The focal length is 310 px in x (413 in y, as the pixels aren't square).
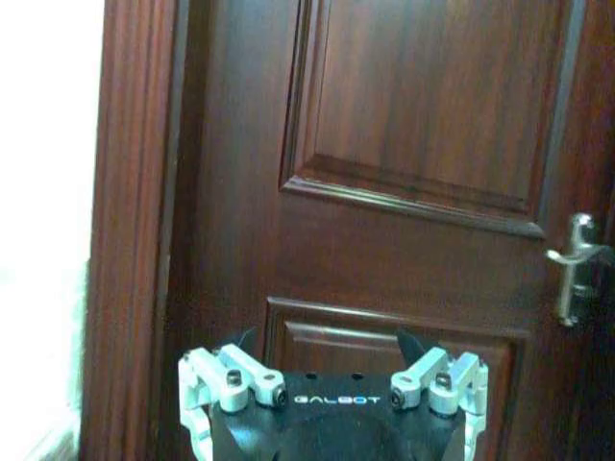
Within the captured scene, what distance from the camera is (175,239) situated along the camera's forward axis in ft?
1.171

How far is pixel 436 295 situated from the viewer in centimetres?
51.2

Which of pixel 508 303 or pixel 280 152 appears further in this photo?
pixel 508 303

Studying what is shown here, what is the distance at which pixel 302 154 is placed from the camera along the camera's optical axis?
0.450m

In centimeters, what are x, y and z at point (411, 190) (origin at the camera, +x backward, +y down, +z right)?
(-48.5, -5.1, 15.6)

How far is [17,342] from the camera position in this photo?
13.51 inches

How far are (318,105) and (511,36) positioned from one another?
1.058 ft

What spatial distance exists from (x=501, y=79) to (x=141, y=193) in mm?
528

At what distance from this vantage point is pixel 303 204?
1.497 feet

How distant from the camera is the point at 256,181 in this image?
1.451ft

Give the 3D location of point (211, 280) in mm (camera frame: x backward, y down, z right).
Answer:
(-444, 50, -142)

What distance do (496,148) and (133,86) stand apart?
51.4 cm

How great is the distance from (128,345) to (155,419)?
0.264ft

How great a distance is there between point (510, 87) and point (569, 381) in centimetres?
40.7

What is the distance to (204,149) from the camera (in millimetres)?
419

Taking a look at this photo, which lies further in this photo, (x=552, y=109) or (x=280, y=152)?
(x=552, y=109)

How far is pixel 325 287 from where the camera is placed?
0.475m

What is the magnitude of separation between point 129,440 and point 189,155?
25.2 centimetres

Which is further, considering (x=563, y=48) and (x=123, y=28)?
(x=563, y=48)

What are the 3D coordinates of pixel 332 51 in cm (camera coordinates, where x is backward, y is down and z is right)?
(-44.5, -19.7, 2.9)

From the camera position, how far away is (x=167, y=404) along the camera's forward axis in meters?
0.383

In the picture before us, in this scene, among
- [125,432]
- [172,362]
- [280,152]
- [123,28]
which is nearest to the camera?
[123,28]

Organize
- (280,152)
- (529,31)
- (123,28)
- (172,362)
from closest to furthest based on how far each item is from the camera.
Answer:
(123,28), (172,362), (280,152), (529,31)
